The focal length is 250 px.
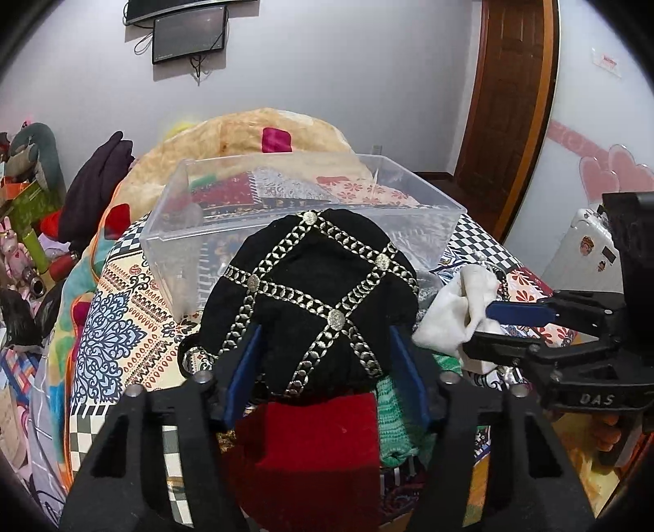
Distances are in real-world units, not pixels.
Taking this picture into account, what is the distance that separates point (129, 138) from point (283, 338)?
62.92 inches

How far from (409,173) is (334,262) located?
0.189 m

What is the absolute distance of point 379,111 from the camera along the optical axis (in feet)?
4.895

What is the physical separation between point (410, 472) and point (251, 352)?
11.3 cm

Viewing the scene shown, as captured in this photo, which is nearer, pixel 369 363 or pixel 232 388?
pixel 232 388

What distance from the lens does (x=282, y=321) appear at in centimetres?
10.8

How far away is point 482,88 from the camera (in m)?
1.386

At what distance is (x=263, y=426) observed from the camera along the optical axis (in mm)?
92

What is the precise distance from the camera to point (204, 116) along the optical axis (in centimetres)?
111.2

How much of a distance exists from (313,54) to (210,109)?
2.222 feet

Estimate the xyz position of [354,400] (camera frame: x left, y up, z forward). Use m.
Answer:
(-0.012, -0.061, 0.101)

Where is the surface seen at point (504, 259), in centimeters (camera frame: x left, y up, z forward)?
(-25.0, 0.7, 29.1)

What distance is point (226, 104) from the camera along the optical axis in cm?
112.4

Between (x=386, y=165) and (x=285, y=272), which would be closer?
(x=285, y=272)

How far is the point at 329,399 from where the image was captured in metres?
0.101

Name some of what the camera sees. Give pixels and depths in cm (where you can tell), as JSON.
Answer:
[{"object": "clear plastic bin", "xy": [286, 204]}, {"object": "red cloth", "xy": [311, 446], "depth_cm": 8.3}]

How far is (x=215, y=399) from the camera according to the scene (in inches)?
2.63

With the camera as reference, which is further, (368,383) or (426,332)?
(426,332)
